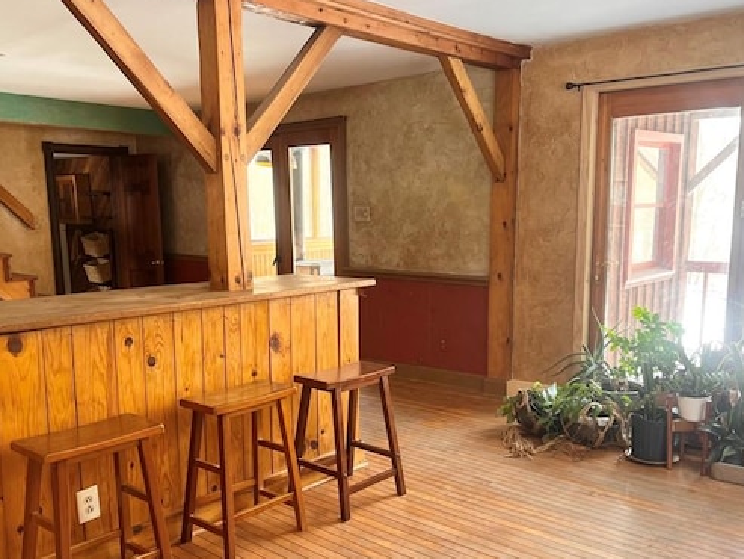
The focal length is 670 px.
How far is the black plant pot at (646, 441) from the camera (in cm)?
374.8
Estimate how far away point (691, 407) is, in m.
3.676
